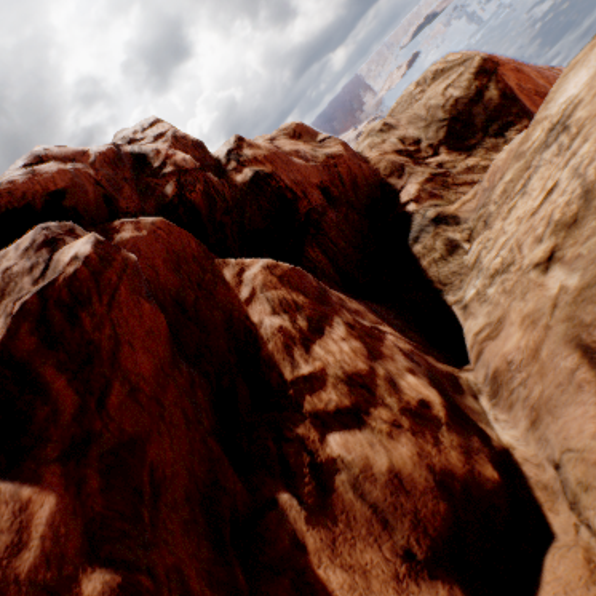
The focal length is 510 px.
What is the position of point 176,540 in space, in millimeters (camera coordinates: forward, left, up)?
(6351, 1486, -2832)

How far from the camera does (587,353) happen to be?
864 cm

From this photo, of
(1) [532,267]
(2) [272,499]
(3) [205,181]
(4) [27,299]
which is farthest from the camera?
(3) [205,181]

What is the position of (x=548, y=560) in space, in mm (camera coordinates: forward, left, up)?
(7573, -3108, -3257)

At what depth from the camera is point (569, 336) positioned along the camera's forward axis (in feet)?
30.2

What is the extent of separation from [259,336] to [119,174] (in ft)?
22.1

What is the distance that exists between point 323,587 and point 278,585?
0.53 meters

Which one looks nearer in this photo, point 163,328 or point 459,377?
point 163,328

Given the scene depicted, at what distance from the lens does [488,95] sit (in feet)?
69.3

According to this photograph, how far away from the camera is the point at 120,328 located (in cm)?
770

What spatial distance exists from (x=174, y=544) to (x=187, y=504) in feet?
2.61

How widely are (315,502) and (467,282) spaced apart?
8.20m

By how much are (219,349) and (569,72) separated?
34.8ft

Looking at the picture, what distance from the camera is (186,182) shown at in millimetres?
14433

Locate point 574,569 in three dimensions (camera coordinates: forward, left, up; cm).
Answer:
(726, -326, -321)

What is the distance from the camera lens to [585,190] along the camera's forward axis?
9980 millimetres

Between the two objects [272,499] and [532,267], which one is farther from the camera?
[532,267]

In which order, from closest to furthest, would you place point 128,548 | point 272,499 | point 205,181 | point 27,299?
1. point 128,548
2. point 27,299
3. point 272,499
4. point 205,181

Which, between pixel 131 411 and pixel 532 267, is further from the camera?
pixel 532 267

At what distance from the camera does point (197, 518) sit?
6.97 m

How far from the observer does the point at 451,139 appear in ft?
71.3

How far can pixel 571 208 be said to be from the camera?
10.3m

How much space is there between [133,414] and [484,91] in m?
20.0
